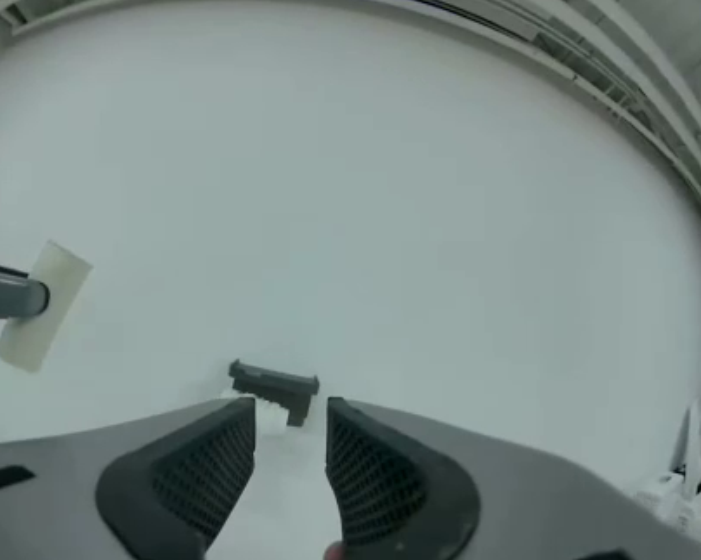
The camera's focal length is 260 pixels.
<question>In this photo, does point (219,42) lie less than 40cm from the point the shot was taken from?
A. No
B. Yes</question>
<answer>A</answer>
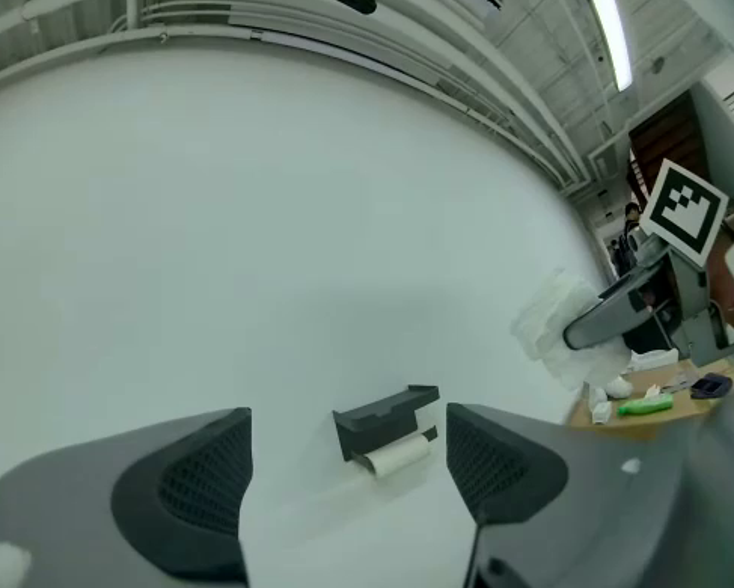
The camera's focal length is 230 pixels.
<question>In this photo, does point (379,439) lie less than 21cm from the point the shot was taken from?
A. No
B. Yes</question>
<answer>A</answer>
